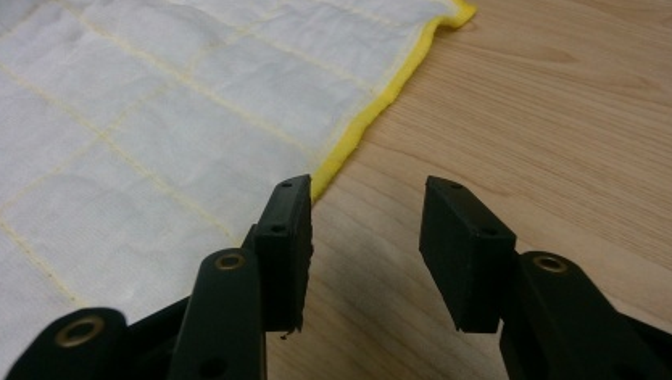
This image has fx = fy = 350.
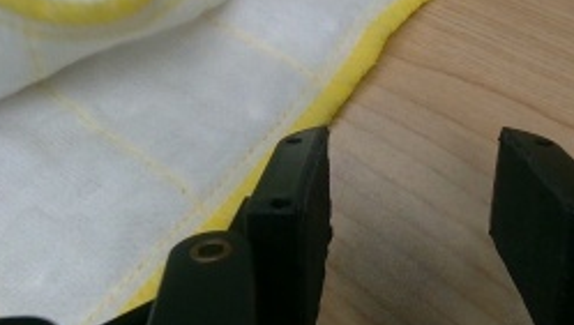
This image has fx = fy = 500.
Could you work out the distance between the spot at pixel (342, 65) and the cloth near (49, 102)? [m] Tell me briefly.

Approximately 0.082 metres.

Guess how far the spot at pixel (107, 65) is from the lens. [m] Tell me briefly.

The spot at pixel (107, 65) sits about 0.154 metres away.

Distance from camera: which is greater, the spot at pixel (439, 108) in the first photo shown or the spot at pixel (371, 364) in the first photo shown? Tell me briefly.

The spot at pixel (439, 108) in the first photo shown is farther.

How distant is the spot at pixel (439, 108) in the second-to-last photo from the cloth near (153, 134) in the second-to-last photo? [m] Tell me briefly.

0.127 metres or so.

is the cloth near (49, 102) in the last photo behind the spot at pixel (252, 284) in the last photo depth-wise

yes

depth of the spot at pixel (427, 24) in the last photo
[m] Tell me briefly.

Somewhere near 0.146 metres.

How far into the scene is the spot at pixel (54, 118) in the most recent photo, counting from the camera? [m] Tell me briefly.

Approximately 0.147 metres.

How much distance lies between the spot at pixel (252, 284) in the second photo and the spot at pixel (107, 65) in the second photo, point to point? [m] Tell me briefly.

Estimated: 0.109 metres.

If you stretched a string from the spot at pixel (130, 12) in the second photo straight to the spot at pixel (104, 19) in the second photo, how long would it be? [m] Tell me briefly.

Just about 0.007 metres.

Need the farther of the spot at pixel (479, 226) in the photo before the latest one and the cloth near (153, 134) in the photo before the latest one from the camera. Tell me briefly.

My answer is the cloth near (153, 134) in the photo before the latest one.

